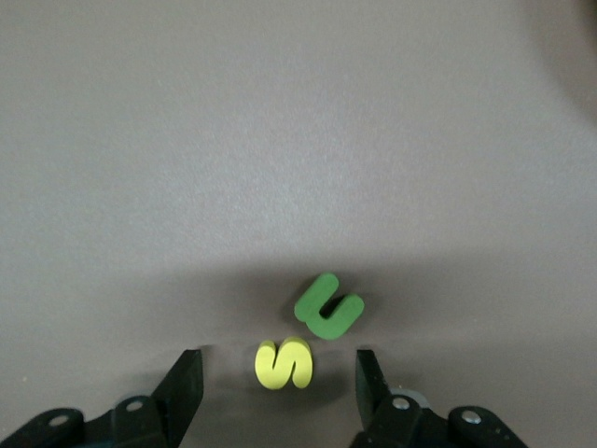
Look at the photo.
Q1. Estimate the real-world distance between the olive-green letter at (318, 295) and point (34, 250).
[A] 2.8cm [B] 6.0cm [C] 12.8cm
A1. C

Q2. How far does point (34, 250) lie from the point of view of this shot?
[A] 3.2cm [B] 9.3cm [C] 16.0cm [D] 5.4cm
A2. C

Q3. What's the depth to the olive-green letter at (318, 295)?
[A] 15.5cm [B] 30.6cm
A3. A

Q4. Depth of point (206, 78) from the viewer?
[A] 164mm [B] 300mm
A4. A

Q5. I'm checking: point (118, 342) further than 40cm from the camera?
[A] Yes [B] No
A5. B

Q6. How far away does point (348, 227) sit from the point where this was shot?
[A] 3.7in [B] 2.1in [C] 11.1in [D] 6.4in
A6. D

